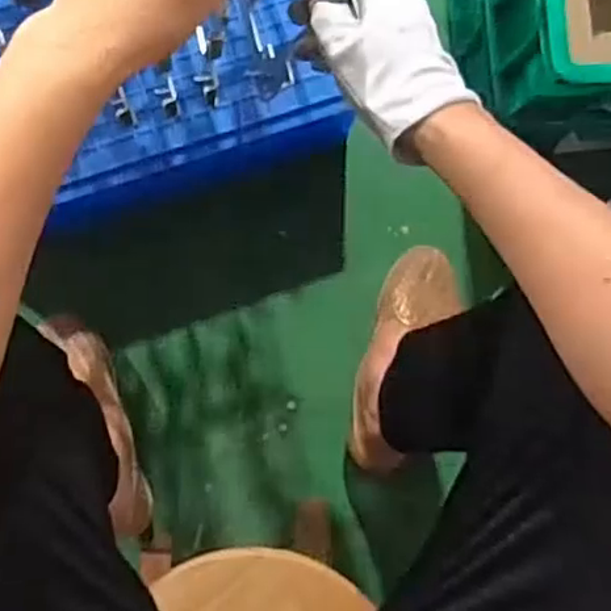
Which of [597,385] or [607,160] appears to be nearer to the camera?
[597,385]

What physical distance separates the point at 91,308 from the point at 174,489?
33.8 centimetres

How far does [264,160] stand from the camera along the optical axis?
41.74 inches

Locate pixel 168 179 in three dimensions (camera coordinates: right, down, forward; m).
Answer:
(-0.200, -0.186, 1.068)

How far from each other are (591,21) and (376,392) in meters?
0.40

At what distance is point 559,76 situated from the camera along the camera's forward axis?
593mm

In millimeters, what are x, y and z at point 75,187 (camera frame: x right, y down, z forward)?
(-214, -111, 677)

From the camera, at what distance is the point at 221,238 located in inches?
43.02

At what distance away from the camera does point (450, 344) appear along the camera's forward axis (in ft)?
2.30

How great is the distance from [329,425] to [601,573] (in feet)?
1.45

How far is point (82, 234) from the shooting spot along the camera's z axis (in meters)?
1.04

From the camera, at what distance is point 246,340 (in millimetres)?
850

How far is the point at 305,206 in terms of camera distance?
1.07 metres

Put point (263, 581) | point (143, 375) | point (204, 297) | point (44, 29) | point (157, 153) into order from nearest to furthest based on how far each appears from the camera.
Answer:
1. point (44, 29)
2. point (263, 581)
3. point (157, 153)
4. point (143, 375)
5. point (204, 297)

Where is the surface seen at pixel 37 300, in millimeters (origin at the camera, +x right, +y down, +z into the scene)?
(-372, -12, 1032)

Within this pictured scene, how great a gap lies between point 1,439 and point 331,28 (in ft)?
0.93

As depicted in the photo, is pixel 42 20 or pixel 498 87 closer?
pixel 42 20

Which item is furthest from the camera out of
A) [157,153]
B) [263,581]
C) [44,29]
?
[157,153]

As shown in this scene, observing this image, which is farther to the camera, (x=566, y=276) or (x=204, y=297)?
(x=204, y=297)

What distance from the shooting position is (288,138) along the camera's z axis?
1046mm

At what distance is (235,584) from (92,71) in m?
0.42

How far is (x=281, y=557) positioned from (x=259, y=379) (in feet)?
0.88

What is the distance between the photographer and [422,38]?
1.364ft
